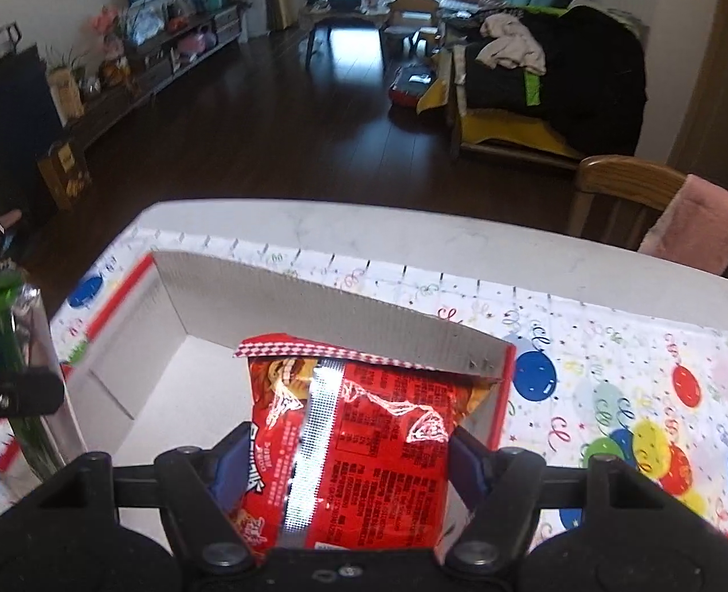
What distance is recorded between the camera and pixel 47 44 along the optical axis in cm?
172.6

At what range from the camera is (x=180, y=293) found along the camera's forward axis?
1.101ft

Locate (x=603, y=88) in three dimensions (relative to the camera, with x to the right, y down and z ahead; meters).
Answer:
(0.963, -0.856, 1.379)

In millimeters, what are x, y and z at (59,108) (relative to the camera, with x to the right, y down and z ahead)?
(-1660, -1084, 1758)

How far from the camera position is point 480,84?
5.011ft

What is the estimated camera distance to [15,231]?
64.29 inches

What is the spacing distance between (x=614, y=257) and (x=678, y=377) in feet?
0.56

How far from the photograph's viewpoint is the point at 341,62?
306.1 cm

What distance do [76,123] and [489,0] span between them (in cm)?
319.5

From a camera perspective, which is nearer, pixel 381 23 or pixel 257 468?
pixel 257 468

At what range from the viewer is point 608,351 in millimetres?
366

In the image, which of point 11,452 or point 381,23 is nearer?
point 11,452

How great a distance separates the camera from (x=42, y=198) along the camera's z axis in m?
1.73

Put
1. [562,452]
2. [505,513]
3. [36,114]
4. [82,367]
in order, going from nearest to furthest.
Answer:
1. [505,513]
2. [82,367]
3. [562,452]
4. [36,114]

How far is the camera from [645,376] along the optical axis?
34.6 cm

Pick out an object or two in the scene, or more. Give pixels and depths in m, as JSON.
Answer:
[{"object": "white-lined red box", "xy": [201, 301], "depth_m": 0.335}]

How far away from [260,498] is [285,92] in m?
2.94

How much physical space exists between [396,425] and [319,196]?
5.689ft
